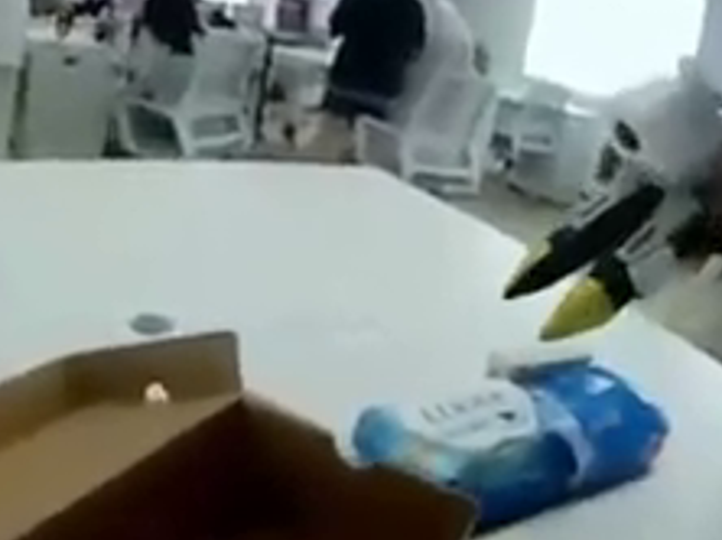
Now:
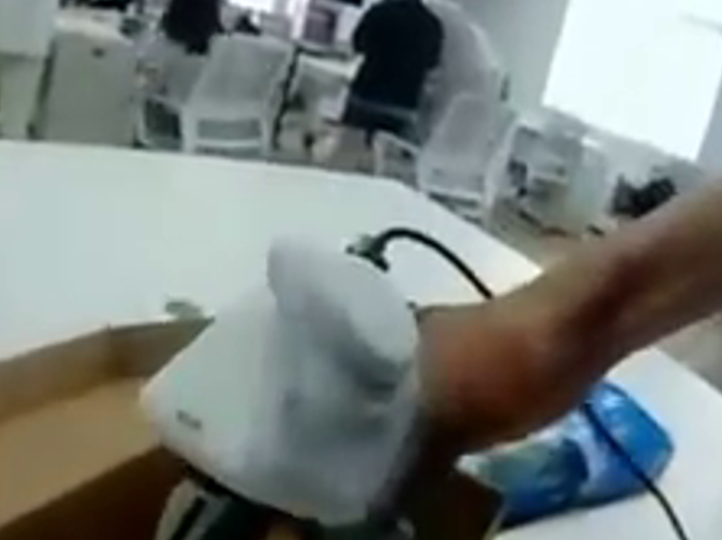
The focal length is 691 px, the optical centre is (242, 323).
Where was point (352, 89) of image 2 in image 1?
[330, 76]
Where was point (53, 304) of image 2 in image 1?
[22, 331]
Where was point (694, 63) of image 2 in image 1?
[671, 21]
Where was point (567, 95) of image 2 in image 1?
[547, 64]
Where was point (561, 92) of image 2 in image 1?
[540, 61]
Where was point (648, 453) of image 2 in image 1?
[640, 437]
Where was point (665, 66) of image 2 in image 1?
[642, 27]
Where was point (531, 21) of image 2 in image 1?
out of view
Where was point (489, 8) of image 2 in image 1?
out of view
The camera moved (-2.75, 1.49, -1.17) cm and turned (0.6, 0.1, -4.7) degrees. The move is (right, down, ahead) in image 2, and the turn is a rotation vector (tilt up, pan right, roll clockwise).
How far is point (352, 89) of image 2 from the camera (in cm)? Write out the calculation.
In image 1: (330, 76)
Lens distortion: too large to triangulate
Depth ~ 354.3 cm
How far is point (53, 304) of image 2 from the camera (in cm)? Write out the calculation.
In image 1: (22, 331)
Lens distortion: too large to triangulate
Depth ~ 61.0 cm
